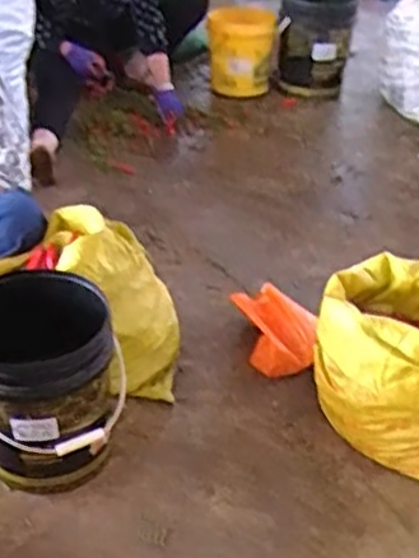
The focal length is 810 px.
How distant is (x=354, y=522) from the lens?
1561mm

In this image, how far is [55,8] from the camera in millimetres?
2663

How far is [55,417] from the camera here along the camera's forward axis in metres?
1.473

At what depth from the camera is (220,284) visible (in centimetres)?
217.5

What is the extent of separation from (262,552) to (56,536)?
405mm

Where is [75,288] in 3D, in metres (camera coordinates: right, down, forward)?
(-0.261, 0.020, 1.589)

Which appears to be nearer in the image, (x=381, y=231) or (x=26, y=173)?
(x=26, y=173)

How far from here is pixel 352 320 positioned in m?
1.592

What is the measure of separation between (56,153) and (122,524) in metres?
1.396

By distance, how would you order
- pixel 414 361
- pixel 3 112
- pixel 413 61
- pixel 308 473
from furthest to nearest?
pixel 413 61 → pixel 3 112 → pixel 308 473 → pixel 414 361

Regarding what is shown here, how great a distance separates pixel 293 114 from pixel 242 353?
118.9 centimetres

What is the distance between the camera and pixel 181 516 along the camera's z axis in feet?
5.203

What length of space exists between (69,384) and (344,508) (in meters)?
0.609

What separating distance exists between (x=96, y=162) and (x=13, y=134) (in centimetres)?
68.6

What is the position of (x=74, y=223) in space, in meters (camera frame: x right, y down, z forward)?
(-0.295, -0.118, 1.795)

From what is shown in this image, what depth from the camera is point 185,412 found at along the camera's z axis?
1799 mm

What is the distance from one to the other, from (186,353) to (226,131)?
1.114m

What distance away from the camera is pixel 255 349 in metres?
1.917

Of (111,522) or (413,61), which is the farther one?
(413,61)

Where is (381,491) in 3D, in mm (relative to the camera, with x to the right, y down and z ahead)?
(354, 435, 1626)

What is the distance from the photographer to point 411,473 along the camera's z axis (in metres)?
1.609

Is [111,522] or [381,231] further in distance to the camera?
[381,231]

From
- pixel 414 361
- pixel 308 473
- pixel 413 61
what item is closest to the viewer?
pixel 414 361
